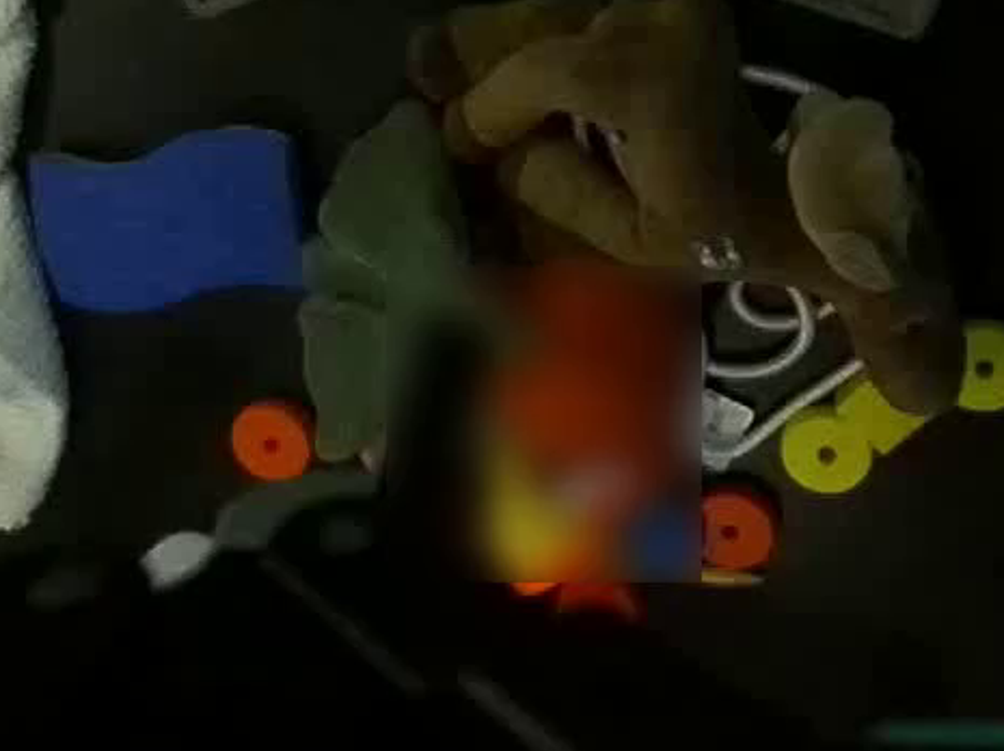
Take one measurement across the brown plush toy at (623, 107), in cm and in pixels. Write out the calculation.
Actual size ≈ 20.1 cm
Edge pixels: (444, 20), (943, 264)
Size in the image = sqrt((943 - 444)^2 + (264 - 20)^2) = 555 px
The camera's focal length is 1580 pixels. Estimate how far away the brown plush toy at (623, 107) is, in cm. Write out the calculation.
Depth = focal length * actual size / size in the image = 1580 * 20.1 / 555 = 57.2 cm
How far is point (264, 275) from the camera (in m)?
0.645
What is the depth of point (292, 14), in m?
0.610
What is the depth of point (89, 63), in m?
0.636
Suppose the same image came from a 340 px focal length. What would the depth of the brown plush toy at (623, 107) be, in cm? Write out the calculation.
Depth = focal length * actual size / size in the image = 340 * 20.1 / 555 = 12.3 cm
